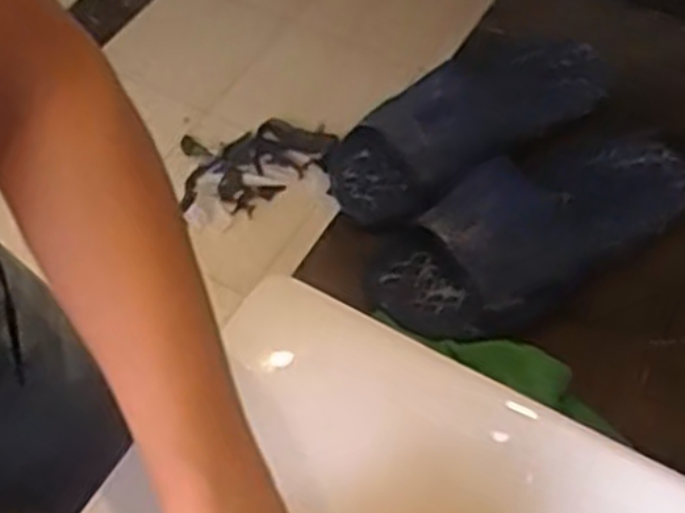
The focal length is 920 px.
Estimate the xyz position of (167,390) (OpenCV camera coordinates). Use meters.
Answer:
(-0.068, 0.051, 0.355)

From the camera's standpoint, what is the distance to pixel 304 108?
1786 mm

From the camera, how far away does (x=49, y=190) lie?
34.3 centimetres

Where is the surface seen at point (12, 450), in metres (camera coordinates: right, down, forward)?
(-0.222, 0.130, 0.614)

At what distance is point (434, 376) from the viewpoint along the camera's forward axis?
524 millimetres

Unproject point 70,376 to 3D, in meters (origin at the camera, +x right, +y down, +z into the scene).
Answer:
(-0.194, 0.086, 0.649)

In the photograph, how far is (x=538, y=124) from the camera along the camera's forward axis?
780 mm

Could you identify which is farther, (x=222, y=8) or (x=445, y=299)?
(x=222, y=8)

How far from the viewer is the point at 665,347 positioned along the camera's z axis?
683 mm

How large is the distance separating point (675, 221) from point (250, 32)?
4.419 ft

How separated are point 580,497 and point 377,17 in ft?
5.334

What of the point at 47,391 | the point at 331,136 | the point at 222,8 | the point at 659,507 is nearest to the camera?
the point at 659,507

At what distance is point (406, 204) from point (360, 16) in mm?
1321

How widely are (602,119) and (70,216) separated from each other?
544 mm

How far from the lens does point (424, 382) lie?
52.4 cm

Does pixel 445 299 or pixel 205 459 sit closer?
pixel 205 459

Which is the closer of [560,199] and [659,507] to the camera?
[659,507]

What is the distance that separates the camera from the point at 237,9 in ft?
6.424

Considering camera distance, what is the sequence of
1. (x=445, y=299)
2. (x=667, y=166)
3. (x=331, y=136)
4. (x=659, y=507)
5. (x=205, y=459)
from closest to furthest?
(x=205, y=459) < (x=659, y=507) < (x=445, y=299) < (x=667, y=166) < (x=331, y=136)

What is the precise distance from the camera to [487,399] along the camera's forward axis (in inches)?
20.32

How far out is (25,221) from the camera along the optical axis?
35.5 cm

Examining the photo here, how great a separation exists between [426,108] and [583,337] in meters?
0.211

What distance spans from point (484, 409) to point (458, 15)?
62.60 inches
